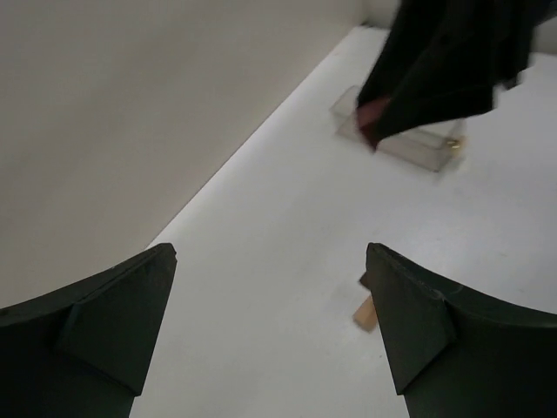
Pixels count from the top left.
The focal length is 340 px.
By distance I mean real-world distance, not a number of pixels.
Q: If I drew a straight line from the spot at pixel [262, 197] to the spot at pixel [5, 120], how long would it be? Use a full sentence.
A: The spot at pixel [262, 197] and the spot at pixel [5, 120] are 40.5 cm apart.
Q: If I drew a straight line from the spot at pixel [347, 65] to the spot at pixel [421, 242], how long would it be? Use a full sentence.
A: The spot at pixel [347, 65] and the spot at pixel [421, 242] are 47.9 cm apart.
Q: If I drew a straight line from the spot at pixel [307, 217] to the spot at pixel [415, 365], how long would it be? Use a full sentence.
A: The spot at pixel [307, 217] and the spot at pixel [415, 365] are 52.1 cm apart.
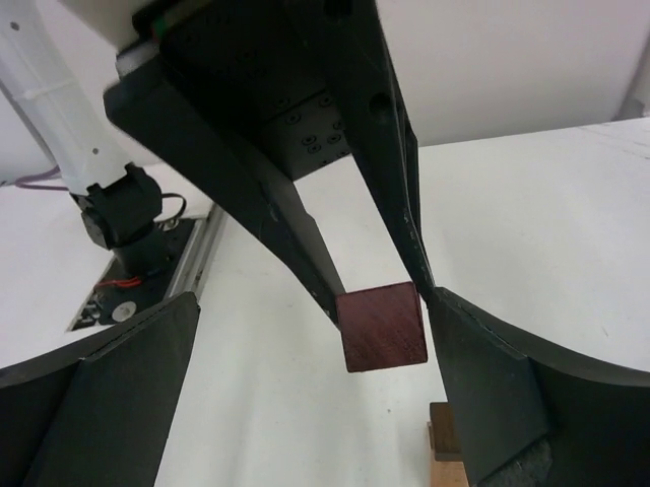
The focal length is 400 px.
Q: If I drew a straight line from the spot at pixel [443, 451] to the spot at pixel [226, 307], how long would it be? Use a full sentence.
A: The spot at pixel [443, 451] and the spot at pixel [226, 307] are 31.3 cm apart.
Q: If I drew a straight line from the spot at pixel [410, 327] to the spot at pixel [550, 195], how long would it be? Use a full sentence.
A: The spot at pixel [410, 327] and the spot at pixel [550, 195] are 47.6 cm apart.
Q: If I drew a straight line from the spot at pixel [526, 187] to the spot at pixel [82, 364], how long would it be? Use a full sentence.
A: The spot at pixel [526, 187] and the spot at pixel [82, 364] are 58.0 cm apart.
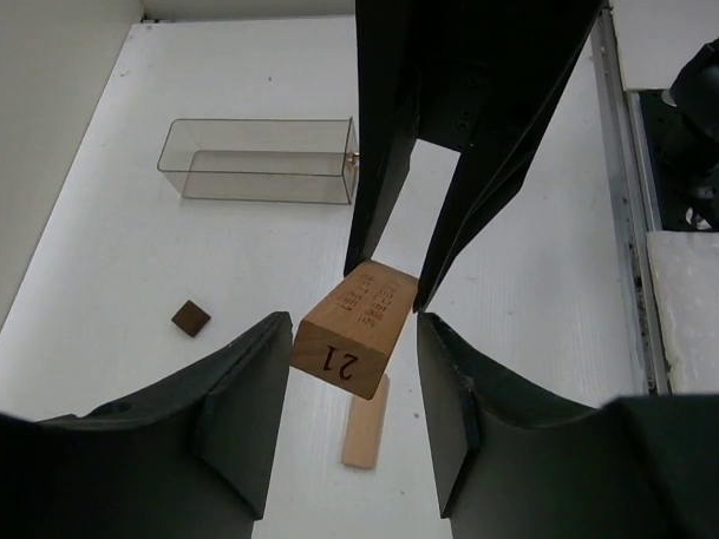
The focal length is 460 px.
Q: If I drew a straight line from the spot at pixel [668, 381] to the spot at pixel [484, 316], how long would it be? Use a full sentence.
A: The spot at pixel [668, 381] and the spot at pixel [484, 316] are 18.4 cm apart.
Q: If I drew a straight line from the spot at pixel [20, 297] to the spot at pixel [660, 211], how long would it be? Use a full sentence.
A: The spot at pixel [20, 297] and the spot at pixel [660, 211] are 74.9 cm apart.
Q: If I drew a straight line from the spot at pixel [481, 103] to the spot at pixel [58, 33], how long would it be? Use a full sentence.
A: The spot at pixel [481, 103] and the spot at pixel [58, 33] are 67.4 cm apart.
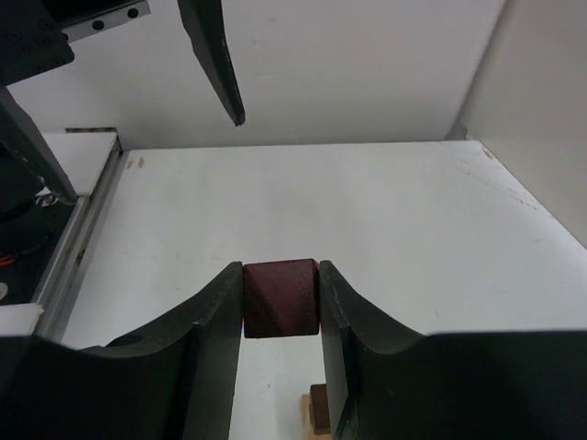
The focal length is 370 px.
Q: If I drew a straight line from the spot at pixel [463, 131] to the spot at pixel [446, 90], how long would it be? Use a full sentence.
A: The spot at pixel [463, 131] and the spot at pixel [446, 90] are 10.3 cm apart.
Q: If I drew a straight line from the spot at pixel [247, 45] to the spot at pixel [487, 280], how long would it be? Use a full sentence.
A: The spot at pixel [247, 45] and the spot at pixel [487, 280] are 54.7 cm apart.
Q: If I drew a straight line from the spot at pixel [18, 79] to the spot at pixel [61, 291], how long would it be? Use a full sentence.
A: The spot at pixel [18, 79] and the spot at pixel [61, 291] are 32.3 cm apart.
